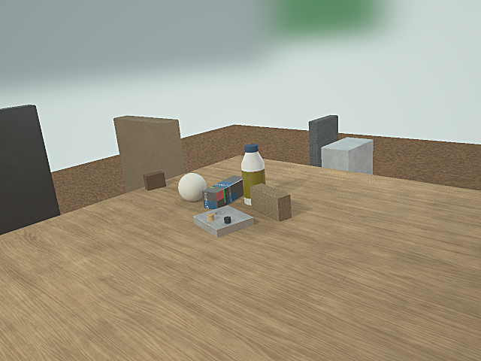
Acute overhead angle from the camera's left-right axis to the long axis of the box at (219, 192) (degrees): 57
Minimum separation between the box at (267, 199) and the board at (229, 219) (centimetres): 5
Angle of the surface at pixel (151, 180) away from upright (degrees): 1
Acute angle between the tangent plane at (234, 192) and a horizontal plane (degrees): 90
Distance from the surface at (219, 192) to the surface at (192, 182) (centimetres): 8
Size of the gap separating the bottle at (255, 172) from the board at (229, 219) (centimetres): 6
